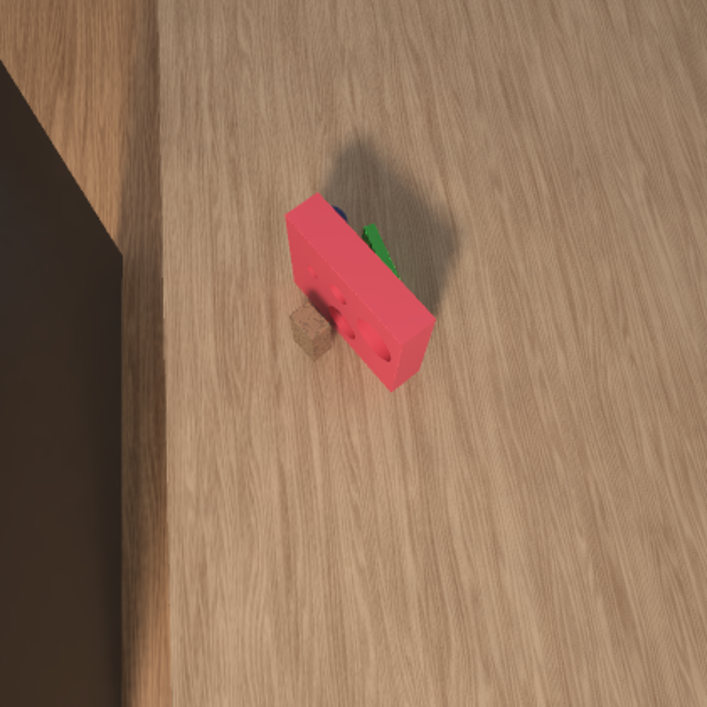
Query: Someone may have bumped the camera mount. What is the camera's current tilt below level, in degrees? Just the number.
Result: 70
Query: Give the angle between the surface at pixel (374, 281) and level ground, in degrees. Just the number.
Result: 0
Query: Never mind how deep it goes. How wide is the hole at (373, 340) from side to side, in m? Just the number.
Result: 0.05
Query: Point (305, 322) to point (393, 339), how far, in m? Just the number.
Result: 0.12
